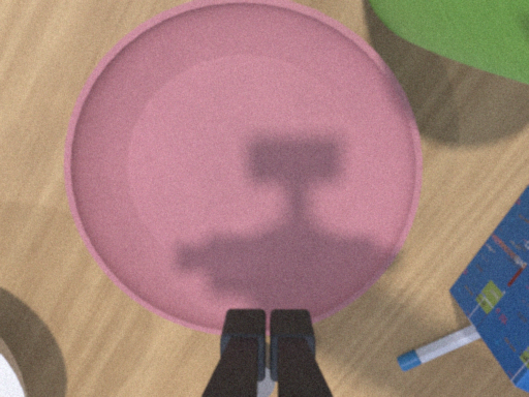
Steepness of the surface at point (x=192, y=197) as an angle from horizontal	0 degrees
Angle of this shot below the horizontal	70 degrees
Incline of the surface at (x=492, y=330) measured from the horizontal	90 degrees
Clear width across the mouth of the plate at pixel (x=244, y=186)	19 cm
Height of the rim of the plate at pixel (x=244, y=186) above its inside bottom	2 cm
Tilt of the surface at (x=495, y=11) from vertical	0 degrees
